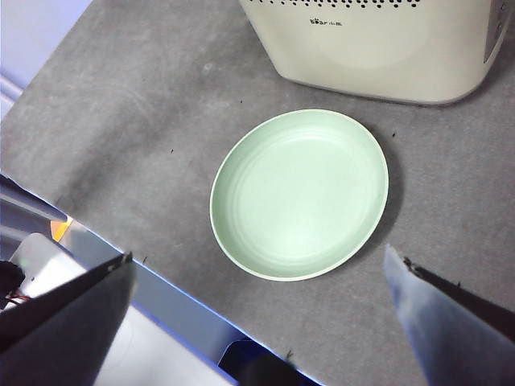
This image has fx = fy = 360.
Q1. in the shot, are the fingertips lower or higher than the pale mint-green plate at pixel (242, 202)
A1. Lower

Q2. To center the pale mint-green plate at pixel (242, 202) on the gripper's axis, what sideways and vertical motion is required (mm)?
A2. Left 24 mm, down 93 mm

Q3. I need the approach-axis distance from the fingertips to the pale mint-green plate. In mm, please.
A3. About 278 mm

